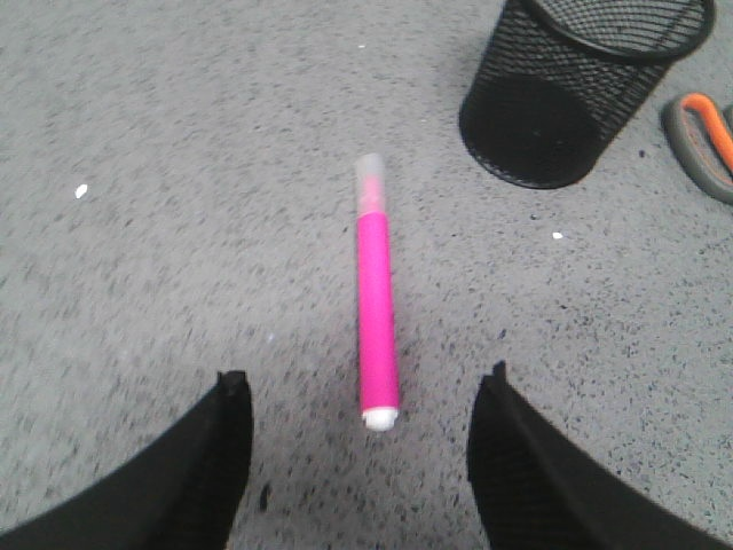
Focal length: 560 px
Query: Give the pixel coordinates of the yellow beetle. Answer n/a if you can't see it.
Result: n/a
Query: What's the distance to the scissors from the camera position? Reply in plain English. Answer n/a if you can't see it.
Result: Approximately 33.3cm.
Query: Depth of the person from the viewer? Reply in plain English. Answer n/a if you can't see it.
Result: n/a
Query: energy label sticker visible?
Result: No.
